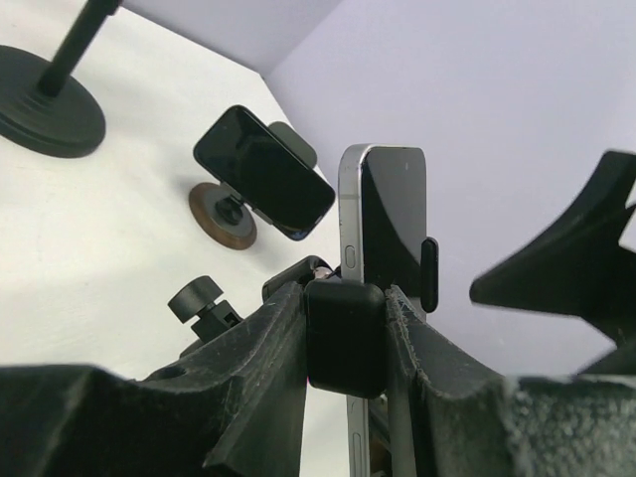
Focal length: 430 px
**Question:** How far away does the point at (168, 271) sit from the point where this was shot?
1. 19.7 cm
2. 41.0 cm
**Answer:** 2

**Question:** Next: the point at (477, 233) or the point at (168, 160), which is closer to the camera?
1. the point at (477, 233)
2. the point at (168, 160)
**Answer:** 2

**Question:** Give the range difference of the point at (50, 91) relative to the point at (617, 162).
1. 17.3 cm
2. 11.2 cm
**Answer:** 1

